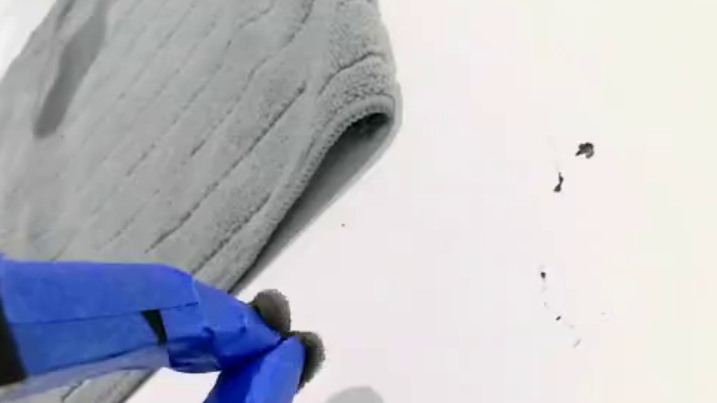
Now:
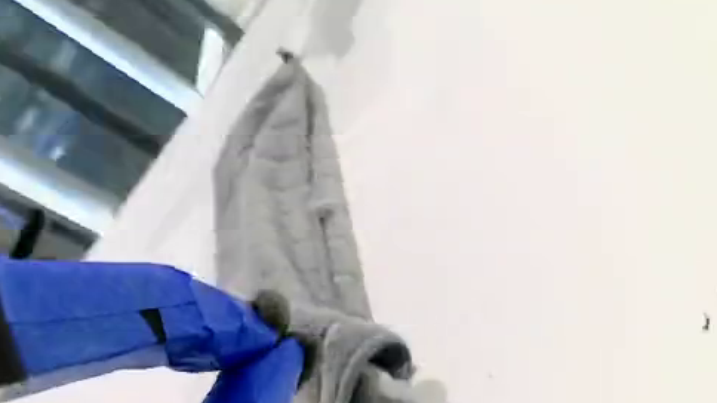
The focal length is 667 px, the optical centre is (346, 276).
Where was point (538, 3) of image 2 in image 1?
out of view
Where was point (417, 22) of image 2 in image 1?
out of view
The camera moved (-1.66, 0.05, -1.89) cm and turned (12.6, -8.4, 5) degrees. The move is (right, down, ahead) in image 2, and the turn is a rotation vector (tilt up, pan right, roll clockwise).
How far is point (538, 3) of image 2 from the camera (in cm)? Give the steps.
Match in image 1: out of view, so can't triangulate
Depth ~ 25.7 cm
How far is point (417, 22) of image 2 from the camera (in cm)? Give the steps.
Match in image 1: out of view, so can't triangulate
Depth ~ 32.9 cm
